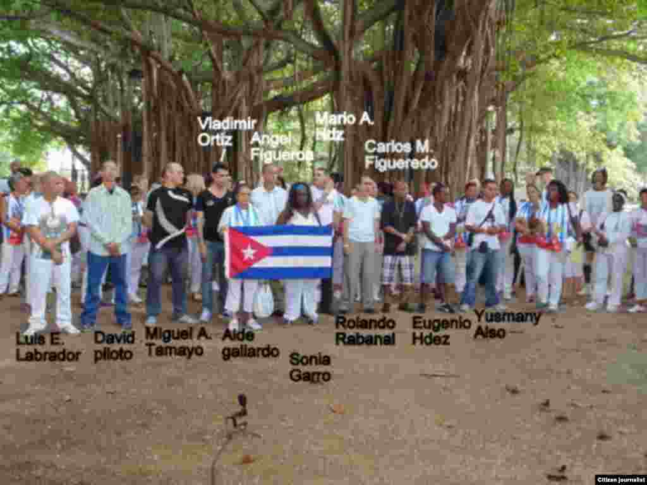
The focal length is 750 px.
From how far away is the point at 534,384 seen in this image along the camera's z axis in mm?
5230

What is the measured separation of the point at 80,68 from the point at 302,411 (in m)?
22.2

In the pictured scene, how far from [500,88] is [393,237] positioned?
350 inches

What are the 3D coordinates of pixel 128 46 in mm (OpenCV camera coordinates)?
(-4237, -4264, 16328)

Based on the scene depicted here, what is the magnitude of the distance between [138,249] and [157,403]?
446cm

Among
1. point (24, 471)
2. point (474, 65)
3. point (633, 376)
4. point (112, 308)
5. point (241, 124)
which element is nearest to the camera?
point (24, 471)

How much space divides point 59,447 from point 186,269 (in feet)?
11.7

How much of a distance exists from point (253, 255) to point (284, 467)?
358 cm

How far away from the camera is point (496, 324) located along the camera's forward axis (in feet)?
24.2

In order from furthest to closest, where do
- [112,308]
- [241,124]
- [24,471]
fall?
[241,124]
[112,308]
[24,471]

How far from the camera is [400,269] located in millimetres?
7996

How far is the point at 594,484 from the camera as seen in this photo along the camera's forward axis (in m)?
3.44

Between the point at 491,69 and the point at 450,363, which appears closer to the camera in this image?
the point at 450,363

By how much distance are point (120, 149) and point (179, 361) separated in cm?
1635

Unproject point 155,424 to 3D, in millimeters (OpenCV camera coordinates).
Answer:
(-937, 1014, 4195)

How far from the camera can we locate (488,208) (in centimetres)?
809

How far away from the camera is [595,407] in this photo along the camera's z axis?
470cm

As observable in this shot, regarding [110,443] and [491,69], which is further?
[491,69]

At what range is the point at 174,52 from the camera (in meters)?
17.0

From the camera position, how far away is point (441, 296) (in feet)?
27.2

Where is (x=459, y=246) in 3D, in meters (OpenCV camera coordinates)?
(1.65, 0.05, 9.12)

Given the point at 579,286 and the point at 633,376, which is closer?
the point at 633,376

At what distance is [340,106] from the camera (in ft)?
31.9
